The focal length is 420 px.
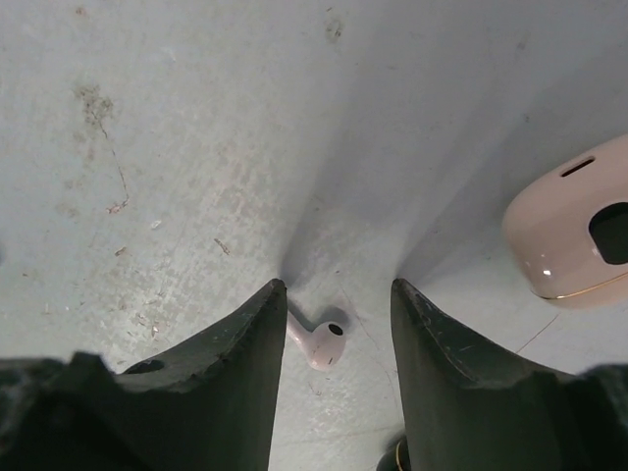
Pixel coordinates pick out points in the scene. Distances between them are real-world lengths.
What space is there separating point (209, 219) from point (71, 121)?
4.8cm

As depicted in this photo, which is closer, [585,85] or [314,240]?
[585,85]

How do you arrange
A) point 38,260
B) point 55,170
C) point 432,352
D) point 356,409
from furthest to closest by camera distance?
point 356,409
point 38,260
point 55,170
point 432,352

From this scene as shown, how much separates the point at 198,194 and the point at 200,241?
1.8 centimetres

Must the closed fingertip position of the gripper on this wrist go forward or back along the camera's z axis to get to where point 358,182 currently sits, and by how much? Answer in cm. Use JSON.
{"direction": "back", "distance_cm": 2.2}

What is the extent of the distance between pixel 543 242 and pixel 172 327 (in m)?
0.137

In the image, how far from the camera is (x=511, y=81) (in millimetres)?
107

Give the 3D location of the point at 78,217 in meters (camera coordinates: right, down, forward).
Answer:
(-0.079, -0.006, 0.145)

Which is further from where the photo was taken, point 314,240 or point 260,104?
point 314,240

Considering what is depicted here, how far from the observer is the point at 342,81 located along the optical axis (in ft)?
0.366

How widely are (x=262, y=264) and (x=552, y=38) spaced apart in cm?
10.8

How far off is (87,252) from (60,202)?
21 mm

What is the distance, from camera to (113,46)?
0.370ft

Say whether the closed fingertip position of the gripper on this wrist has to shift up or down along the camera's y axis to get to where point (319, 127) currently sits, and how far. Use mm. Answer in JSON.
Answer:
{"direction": "up", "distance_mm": 49}

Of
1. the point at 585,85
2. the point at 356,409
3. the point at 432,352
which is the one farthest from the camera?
the point at 356,409

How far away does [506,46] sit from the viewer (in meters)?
0.102

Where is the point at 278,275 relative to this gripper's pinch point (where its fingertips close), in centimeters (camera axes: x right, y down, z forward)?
(-2.0, -0.4, 0.2)

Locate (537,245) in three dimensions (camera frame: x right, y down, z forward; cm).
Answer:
(6.1, 0.3, 11.1)

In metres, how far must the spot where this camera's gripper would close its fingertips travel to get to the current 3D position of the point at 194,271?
0.051

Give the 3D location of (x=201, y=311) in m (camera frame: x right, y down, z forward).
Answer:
(-0.043, 0.029, 0.165)

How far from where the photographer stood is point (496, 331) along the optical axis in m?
0.156

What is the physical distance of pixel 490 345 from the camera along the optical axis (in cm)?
8.5

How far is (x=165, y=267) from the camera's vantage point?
154 mm

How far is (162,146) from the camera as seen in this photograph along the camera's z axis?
12.8cm

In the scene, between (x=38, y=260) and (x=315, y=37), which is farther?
(x=38, y=260)

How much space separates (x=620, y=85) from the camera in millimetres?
104
